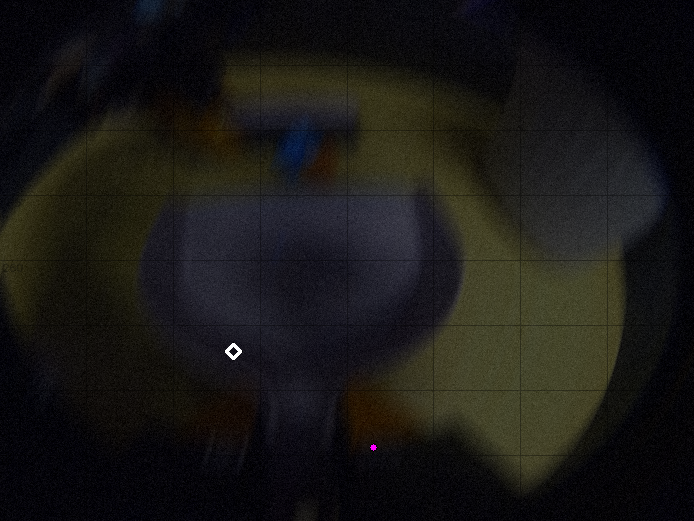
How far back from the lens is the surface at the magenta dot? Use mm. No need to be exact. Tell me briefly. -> Maybe 63 mm.
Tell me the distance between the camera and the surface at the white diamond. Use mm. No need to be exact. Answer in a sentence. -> Its depth is about 139 mm.
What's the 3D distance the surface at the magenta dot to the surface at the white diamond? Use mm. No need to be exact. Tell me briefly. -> About 113 mm, straight-line.
